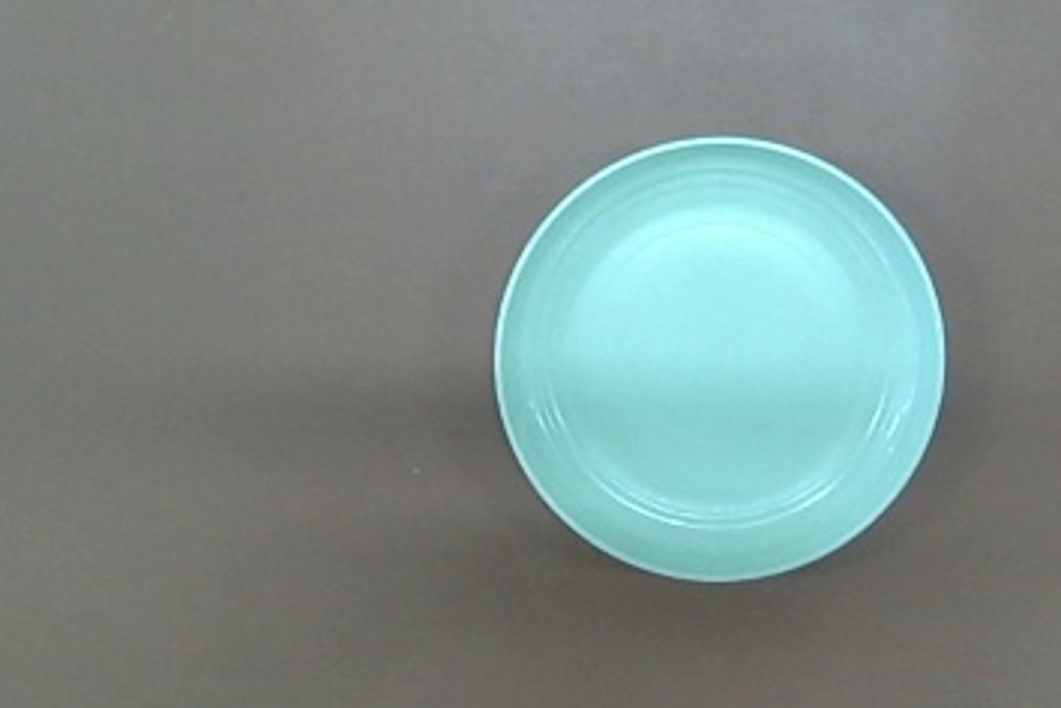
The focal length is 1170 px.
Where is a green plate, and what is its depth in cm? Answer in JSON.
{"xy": [720, 322], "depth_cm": 52.8}
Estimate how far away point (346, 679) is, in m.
0.555
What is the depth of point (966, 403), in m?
0.540
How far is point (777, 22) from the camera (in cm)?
51.9
